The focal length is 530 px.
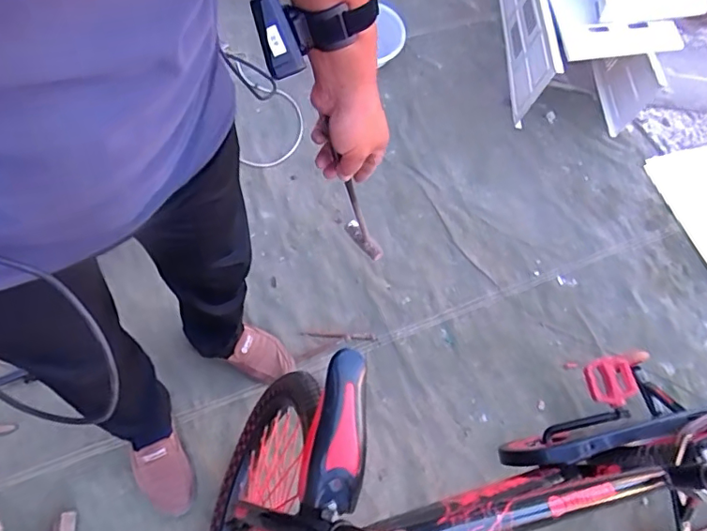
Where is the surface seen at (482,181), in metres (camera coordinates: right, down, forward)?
(0.361, -0.235, 1.476)

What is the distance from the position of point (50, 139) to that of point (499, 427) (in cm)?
111.6

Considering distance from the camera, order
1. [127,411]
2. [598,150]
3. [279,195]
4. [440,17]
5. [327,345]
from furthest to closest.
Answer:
[440,17] > [598,150] > [279,195] > [327,345] > [127,411]

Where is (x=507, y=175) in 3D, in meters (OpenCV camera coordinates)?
(0.439, -0.255, 1.499)

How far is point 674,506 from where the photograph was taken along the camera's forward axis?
1059 millimetres

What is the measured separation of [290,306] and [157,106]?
0.98 meters

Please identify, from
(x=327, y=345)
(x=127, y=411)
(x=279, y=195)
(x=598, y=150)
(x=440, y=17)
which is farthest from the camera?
(x=440, y=17)

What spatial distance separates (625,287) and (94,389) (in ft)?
4.13

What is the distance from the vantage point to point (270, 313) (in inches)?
50.07

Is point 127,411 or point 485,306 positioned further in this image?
point 485,306

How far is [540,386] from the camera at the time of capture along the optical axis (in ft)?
4.07

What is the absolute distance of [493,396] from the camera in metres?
1.22

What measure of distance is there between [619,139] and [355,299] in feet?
3.55

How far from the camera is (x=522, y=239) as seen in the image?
1413mm

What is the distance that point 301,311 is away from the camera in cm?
128.8

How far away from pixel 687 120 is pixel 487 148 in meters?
0.74

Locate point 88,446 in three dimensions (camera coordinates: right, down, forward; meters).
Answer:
(-0.547, 0.373, 1.088)

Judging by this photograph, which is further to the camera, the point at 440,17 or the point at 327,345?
the point at 440,17

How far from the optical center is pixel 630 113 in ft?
5.37

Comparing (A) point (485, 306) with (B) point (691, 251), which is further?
(B) point (691, 251)

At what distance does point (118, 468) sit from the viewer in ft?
3.55

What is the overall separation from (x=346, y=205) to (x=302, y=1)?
3.118 ft

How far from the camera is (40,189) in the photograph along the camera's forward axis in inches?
12.74
